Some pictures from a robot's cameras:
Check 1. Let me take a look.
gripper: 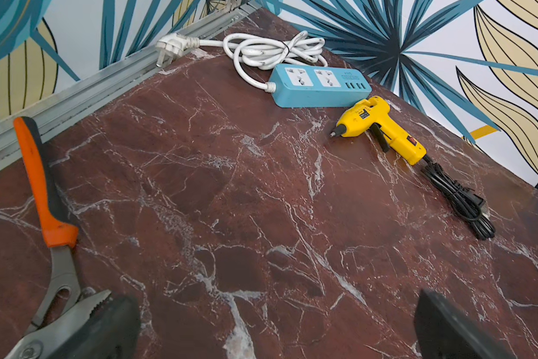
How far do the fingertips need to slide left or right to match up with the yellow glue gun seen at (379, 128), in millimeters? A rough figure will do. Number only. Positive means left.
-148
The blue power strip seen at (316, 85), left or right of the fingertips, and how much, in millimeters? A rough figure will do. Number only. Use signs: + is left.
-56
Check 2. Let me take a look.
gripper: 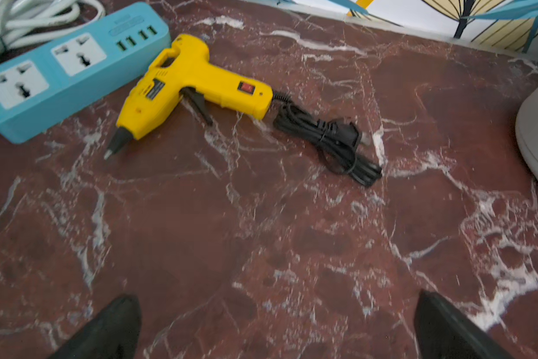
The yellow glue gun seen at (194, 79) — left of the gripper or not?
Yes.
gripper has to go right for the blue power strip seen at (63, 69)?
No.
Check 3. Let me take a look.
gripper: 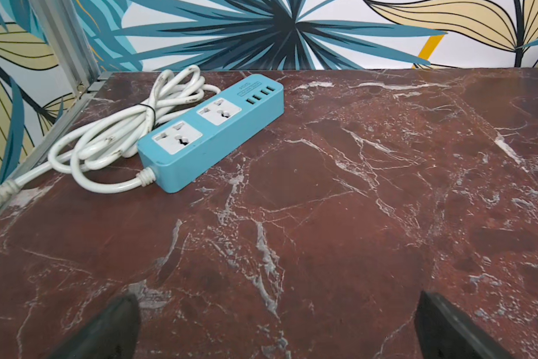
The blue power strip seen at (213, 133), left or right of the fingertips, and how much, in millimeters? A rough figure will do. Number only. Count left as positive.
+58
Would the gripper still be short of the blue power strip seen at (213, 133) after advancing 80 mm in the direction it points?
Yes.
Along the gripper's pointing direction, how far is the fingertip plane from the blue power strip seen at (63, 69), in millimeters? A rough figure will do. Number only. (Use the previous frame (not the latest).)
183
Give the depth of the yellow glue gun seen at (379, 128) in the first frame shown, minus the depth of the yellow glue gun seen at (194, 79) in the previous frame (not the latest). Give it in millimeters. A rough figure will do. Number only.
146
